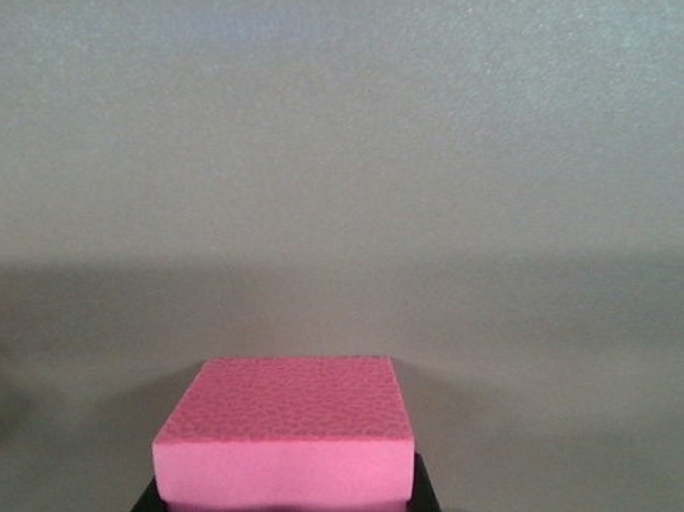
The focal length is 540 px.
Q: Is the fingertip distance to the red block near (286, 459) shorter than 0.91 in? Reply YES or NO.
A: NO.
